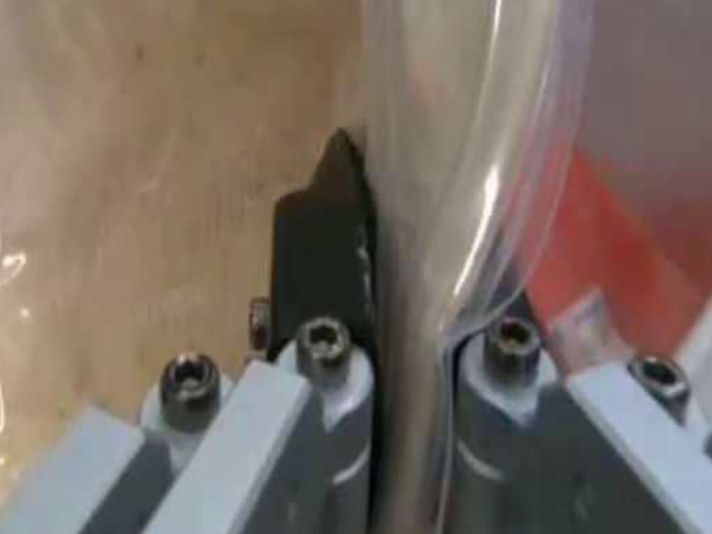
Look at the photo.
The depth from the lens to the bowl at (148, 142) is 20.6 centimeters.
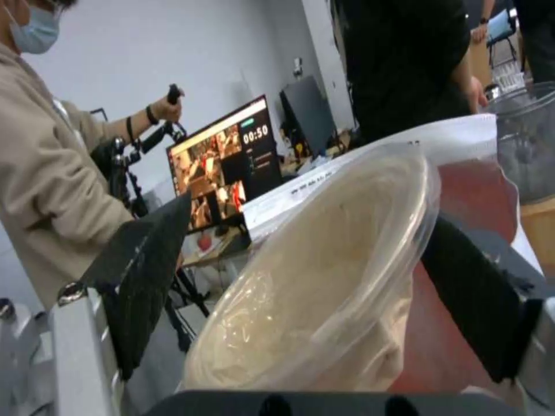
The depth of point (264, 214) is 34.7 centimeters.
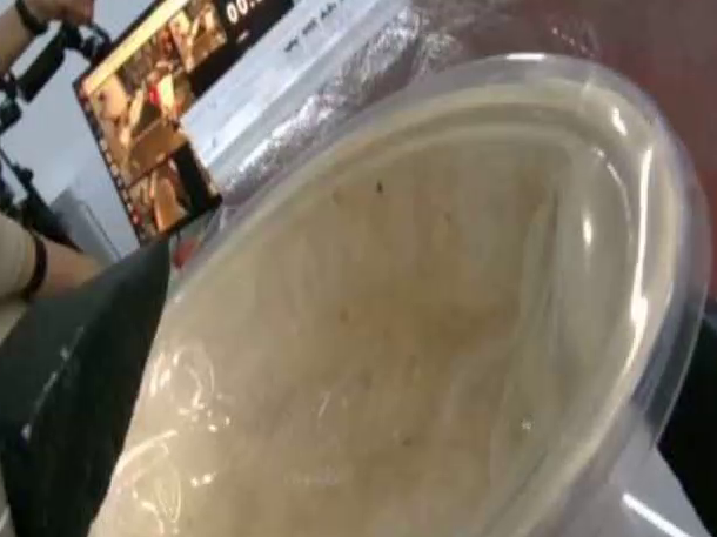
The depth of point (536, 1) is 27.8 centimeters.
